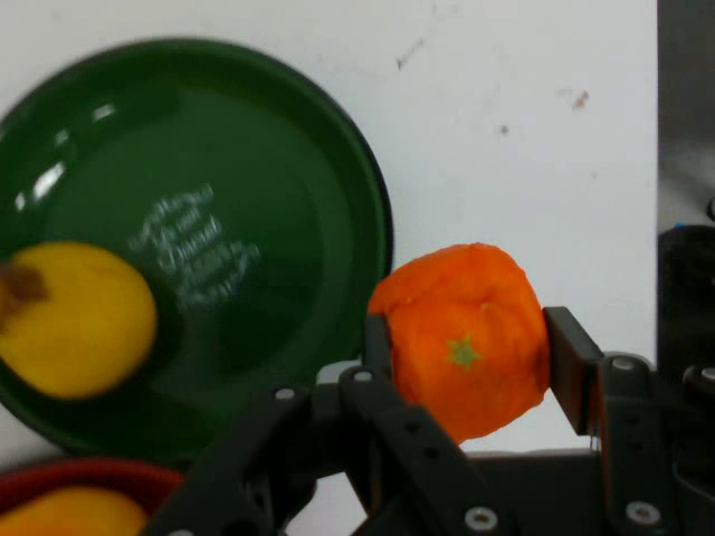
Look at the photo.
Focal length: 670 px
Looking through the camera, the green plate located at (279, 166) is about 387 mm away.
Measured from the camera, the farther of the yellow fruit located at (74, 318) and the spot at (105, 404) is the spot at (105, 404).
In camera coordinates, the orange fruit located at (468, 335) has a depth of 180 mm.
From the lens, the spot at (417, 458) is about 107 mm away.
The spot at (79, 175) sits 386 mm from the camera.
Comparing how far the spot at (680, 209) and the spot at (265, 21) are from the camera, the farther is the spot at (680, 209).
